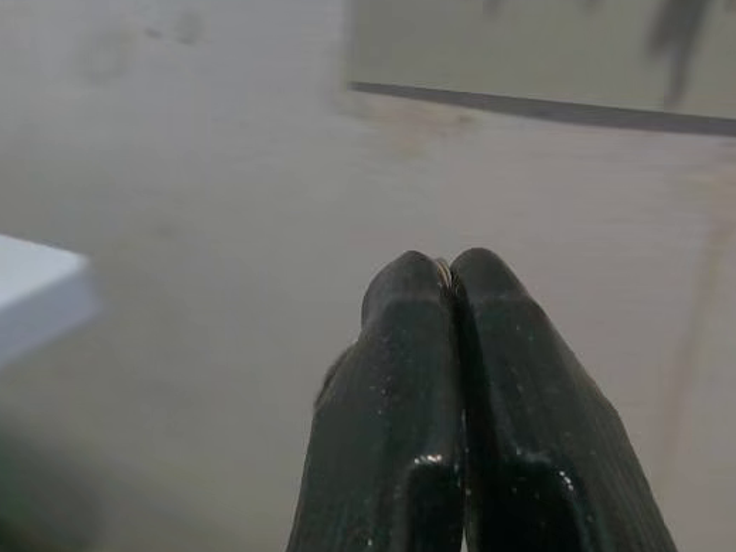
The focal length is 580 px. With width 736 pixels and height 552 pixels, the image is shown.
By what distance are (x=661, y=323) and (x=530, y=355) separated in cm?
37.9

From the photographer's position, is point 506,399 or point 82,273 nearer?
point 506,399

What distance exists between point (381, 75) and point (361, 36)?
0.031 m

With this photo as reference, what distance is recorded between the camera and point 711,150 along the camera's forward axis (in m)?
0.338

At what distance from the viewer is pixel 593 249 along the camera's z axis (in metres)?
0.396

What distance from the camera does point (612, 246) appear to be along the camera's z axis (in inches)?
15.37

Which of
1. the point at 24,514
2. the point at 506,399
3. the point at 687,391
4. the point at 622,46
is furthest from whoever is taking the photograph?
the point at 24,514

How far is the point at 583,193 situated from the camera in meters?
0.384

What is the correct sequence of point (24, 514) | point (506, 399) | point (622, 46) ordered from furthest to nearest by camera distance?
point (24, 514)
point (622, 46)
point (506, 399)

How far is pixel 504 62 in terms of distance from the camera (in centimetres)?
36.9

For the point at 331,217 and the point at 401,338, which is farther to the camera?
the point at 331,217

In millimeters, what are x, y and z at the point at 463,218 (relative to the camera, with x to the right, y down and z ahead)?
(72, -44, 430)

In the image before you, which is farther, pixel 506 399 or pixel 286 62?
pixel 286 62

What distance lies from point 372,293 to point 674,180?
0.335 meters

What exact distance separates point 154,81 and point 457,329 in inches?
19.73

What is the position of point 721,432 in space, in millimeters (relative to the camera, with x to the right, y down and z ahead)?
(253, 112, 408)

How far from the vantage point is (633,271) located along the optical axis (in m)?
0.390

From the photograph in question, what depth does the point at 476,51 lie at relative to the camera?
1.226 feet

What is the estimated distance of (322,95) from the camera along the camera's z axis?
439 millimetres

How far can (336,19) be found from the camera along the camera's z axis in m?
0.408

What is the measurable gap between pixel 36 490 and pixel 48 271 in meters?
0.647

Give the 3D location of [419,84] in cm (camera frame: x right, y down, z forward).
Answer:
(3.7, -13.7, 40.1)

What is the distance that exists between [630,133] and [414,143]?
149 millimetres
